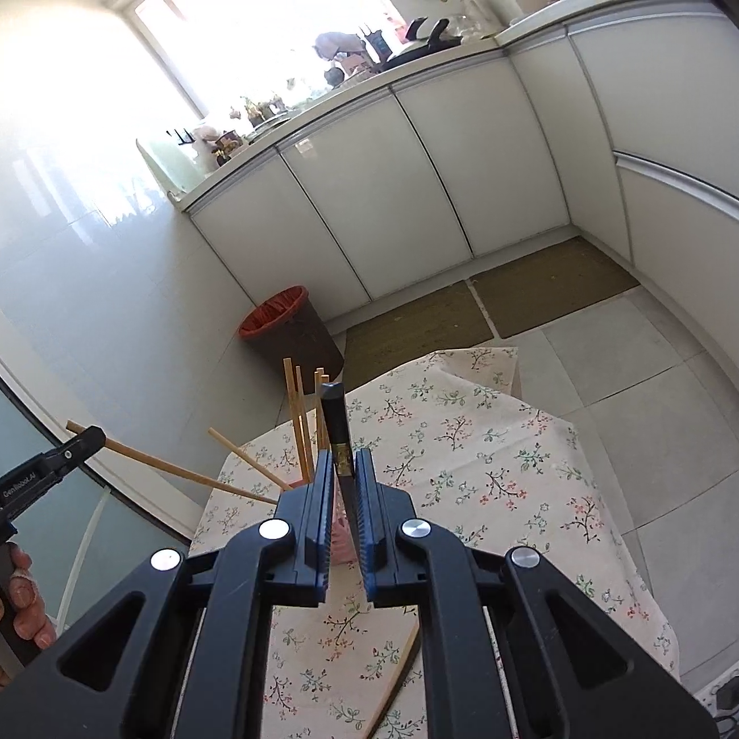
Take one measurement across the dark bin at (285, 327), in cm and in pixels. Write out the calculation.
Physical size ≈ 22.3 cm
Opposite edges: (265, 360), (324, 325)
Size in pixels = sqrt((324 - 265)^2 + (360 - 325)^2) = 69 px
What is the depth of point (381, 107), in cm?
81.3
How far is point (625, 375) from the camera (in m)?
0.599
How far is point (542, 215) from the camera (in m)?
0.974
